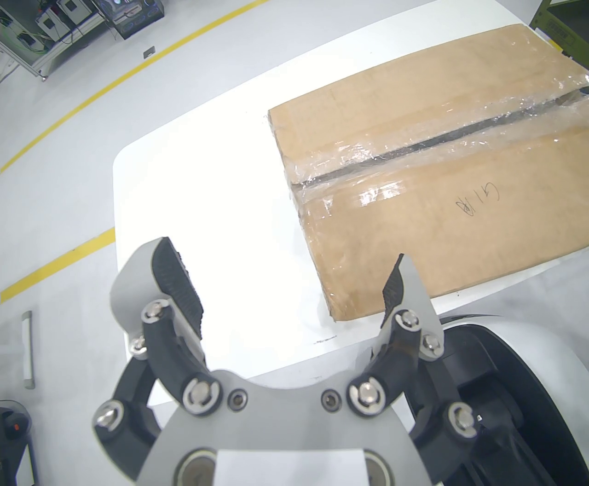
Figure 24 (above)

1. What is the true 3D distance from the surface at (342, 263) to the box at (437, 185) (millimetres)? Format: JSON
{"estimate_mm": 105}
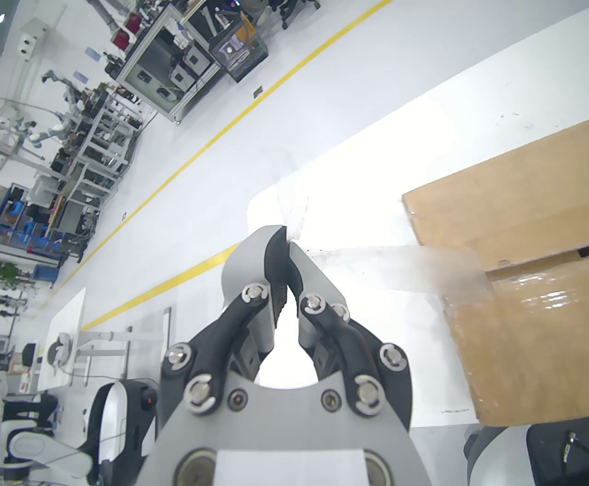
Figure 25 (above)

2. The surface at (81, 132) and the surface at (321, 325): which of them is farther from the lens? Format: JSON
{"estimate": "surface at (81, 132)"}
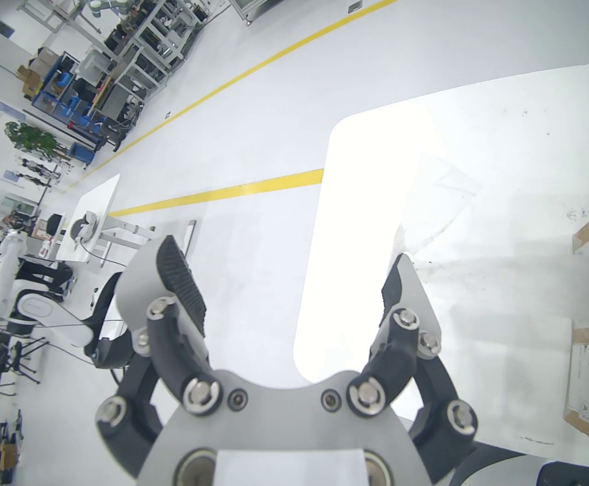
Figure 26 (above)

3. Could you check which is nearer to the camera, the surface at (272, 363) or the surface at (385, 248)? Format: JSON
{"estimate": "surface at (385, 248)"}
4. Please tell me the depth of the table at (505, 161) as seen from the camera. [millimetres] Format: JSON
{"estimate_mm": 327}
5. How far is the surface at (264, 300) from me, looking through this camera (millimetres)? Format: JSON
{"estimate_mm": 1231}
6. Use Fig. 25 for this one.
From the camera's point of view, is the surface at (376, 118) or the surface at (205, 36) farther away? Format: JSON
{"estimate": "surface at (205, 36)"}
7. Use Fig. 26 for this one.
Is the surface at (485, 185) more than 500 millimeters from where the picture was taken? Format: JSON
{"estimate": false}
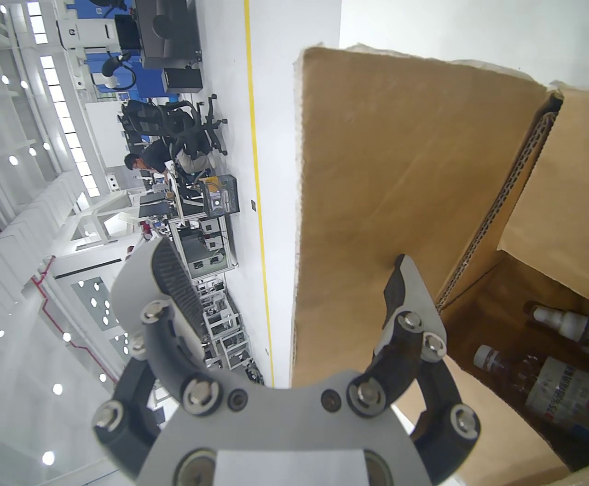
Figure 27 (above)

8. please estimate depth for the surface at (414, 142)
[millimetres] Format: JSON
{"estimate_mm": 84}
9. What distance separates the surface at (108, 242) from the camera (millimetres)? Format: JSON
{"estimate_mm": 5226}
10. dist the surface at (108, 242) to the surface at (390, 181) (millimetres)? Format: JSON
{"estimate_mm": 6794}
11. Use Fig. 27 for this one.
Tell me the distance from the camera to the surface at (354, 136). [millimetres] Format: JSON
{"estimate_mm": 77}
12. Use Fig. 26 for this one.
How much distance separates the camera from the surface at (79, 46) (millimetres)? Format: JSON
{"estimate_mm": 3441}
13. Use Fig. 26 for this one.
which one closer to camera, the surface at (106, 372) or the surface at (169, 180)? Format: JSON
{"estimate": "surface at (106, 372)"}
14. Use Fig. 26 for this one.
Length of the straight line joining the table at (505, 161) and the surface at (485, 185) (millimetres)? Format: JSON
{"estimate_mm": 49}
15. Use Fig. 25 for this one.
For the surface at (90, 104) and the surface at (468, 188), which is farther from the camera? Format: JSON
{"estimate": "surface at (90, 104)"}
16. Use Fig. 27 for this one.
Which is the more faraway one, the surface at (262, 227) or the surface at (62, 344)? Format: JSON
{"estimate": "surface at (62, 344)"}
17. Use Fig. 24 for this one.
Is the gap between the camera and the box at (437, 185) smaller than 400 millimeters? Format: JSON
{"estimate": true}
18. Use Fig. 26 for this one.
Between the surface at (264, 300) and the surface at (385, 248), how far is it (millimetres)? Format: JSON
{"estimate_mm": 943}
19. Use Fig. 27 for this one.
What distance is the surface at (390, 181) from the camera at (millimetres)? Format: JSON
{"estimate_mm": 90}
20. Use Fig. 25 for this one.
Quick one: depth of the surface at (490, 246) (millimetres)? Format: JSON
{"estimate_mm": 196}
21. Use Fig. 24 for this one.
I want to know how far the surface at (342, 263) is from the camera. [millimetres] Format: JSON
{"estimate_mm": 188}
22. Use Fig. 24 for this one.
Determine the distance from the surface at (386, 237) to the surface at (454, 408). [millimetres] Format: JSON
{"estimate_mm": 136}
